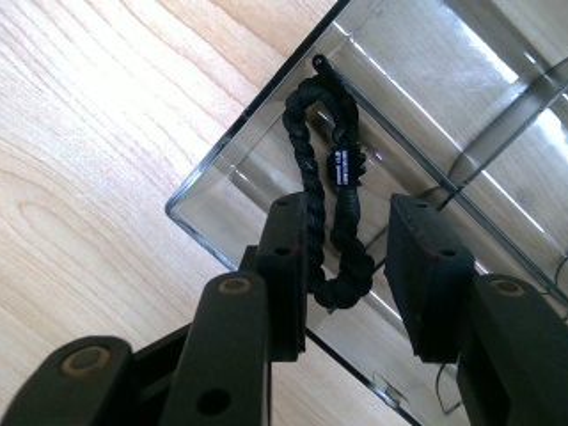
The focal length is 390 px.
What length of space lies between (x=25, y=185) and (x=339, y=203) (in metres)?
0.129

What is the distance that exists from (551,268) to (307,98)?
117 mm

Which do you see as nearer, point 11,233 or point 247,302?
point 247,302

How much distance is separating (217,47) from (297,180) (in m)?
0.056

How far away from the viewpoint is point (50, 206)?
6.56 inches

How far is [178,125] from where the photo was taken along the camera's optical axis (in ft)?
0.495

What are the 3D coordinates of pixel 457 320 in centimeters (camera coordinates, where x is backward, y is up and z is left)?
(-7.1, -2.1, -3.3)

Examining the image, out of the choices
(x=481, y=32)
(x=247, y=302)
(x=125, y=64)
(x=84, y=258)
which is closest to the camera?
(x=247, y=302)

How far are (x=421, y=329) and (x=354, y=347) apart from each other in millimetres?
96

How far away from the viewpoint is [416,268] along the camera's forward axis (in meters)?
0.076

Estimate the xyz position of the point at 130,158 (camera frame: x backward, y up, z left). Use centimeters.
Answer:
(-15.7, 2.1, 6.0)

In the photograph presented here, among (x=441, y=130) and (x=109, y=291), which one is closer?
(x=441, y=130)

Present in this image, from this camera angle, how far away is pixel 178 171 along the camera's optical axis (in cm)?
15.5

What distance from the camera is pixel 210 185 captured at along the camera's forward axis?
154mm

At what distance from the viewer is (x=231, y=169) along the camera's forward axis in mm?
152

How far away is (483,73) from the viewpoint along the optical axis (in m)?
0.130

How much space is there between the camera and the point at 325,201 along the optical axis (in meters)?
0.138
